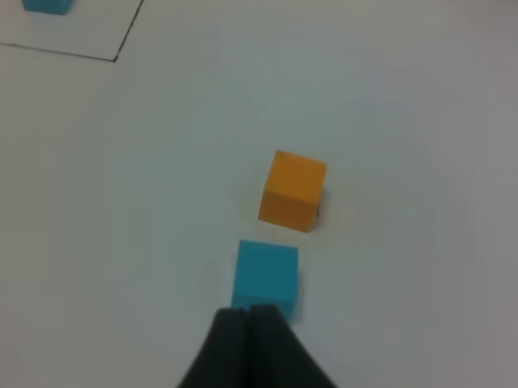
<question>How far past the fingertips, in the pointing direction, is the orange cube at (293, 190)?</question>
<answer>26.9 cm.</answer>
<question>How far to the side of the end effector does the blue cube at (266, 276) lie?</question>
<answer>Right 3.0 cm.</answer>
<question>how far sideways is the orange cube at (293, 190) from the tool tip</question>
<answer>Right 5.4 cm.</answer>
